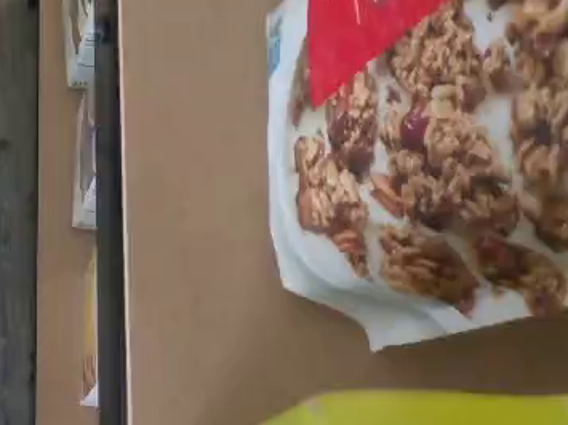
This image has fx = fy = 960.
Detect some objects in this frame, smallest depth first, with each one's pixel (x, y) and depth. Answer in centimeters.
food package: [90, 318]; 88.1 cm
food package: [85, 152]; 90.1 cm

